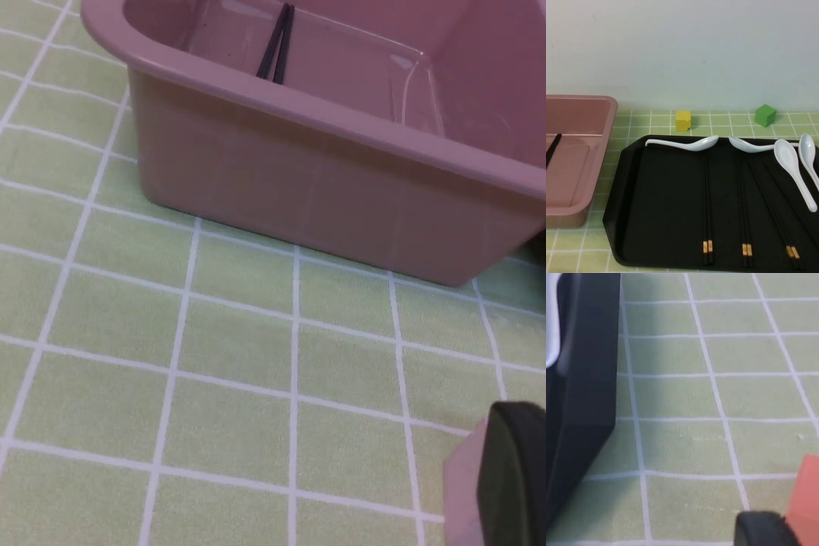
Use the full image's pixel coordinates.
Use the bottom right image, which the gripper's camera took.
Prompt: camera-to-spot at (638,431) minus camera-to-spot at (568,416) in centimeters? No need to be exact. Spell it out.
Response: Five centimetres

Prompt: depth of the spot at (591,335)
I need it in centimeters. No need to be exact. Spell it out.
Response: Thirty-six centimetres

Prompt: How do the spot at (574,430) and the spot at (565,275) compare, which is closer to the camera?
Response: The spot at (574,430)

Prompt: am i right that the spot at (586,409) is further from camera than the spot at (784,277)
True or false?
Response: False

